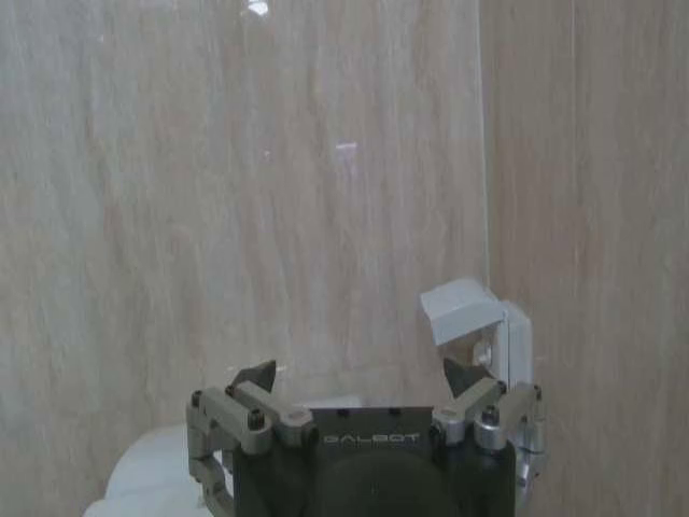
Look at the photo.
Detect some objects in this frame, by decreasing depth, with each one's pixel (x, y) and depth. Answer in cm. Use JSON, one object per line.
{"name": "white toilet paper holder", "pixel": [461, 307], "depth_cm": 55.0}
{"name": "white toilet", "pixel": [152, 478], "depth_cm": 53.1}

